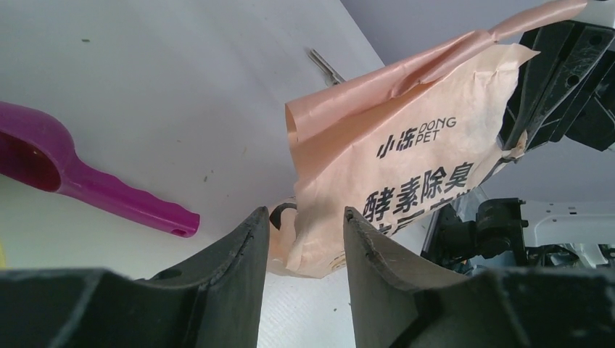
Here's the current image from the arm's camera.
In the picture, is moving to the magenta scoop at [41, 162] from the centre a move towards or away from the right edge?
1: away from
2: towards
1: away from
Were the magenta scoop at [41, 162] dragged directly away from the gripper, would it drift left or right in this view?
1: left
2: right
1: left
